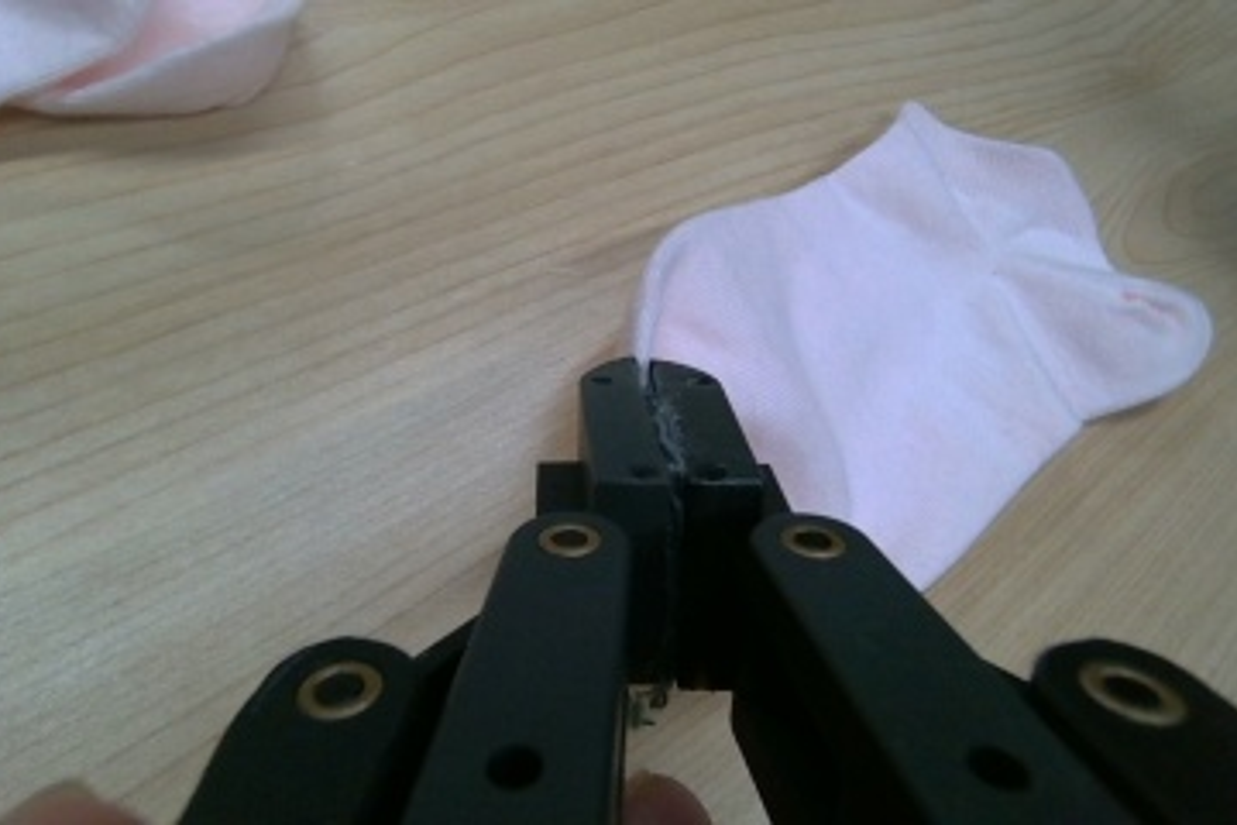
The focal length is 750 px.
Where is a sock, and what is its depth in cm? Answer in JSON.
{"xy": [901, 304], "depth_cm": 16.6}
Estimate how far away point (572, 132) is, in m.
0.164
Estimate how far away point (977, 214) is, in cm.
18.8
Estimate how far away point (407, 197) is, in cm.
14.2
